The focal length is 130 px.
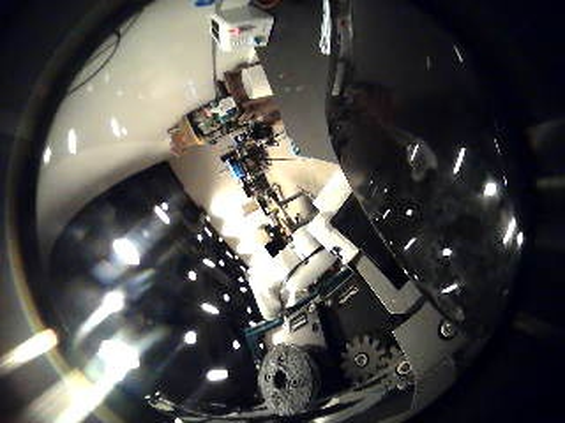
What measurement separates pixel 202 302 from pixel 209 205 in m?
3.991

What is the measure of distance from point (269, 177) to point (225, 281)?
14.904 ft

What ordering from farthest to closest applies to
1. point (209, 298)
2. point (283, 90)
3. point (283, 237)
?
point (209, 298) → point (283, 237) → point (283, 90)

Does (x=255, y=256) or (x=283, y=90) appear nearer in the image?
(x=283, y=90)

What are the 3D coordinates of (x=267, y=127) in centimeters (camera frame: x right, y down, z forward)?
(-30.4, -174.6, 260.3)

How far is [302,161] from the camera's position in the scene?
2.310 meters

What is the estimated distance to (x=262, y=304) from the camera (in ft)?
1.477

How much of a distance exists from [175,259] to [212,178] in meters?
3.441

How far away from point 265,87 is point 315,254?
1185 mm

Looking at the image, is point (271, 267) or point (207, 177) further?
point (207, 177)

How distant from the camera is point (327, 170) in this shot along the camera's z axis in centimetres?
180.5

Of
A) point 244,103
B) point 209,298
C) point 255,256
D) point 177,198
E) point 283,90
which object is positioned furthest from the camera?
point 255,256

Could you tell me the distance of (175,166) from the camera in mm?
4527

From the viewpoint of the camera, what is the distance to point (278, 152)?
10.172 feet

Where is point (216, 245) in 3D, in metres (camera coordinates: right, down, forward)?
(-2.919, 1.667, 5.510)

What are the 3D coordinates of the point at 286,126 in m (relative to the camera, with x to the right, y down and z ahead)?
(0.027, -0.422, 0.614)

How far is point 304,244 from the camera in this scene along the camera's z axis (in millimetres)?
424

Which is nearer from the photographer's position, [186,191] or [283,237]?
[283,237]

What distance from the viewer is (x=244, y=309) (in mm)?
4612

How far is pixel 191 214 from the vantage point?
489.8 cm

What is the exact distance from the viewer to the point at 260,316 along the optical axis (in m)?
5.084

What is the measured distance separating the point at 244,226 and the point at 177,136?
197.96 inches

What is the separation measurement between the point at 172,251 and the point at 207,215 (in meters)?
2.881
